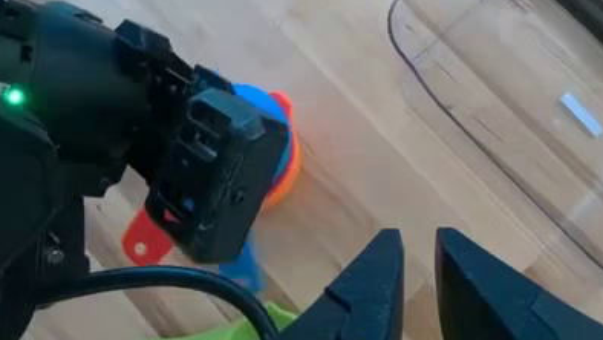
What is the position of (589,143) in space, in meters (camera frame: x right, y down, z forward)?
(0.226, -0.021, 0.360)

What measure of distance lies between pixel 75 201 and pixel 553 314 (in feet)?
0.603

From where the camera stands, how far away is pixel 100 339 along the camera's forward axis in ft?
1.282

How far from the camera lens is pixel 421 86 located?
1.268 ft

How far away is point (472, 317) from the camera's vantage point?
0.074 metres

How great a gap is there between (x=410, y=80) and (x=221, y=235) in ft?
0.853

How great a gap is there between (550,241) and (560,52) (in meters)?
0.152

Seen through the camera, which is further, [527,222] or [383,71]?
[383,71]

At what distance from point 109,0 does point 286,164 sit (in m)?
0.226

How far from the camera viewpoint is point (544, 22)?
14.94 inches

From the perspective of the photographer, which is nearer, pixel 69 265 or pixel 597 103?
pixel 69 265

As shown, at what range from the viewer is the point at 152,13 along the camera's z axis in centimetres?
42.8

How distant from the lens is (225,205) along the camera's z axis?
0.171 m

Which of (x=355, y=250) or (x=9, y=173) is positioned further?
(x=355, y=250)

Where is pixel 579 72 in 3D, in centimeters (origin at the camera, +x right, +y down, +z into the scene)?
(22.3, -7.8, 36.9)

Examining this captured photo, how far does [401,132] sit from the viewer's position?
1.257 feet

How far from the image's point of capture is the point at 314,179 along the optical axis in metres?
0.387

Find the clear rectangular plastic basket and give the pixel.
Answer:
(596,147)
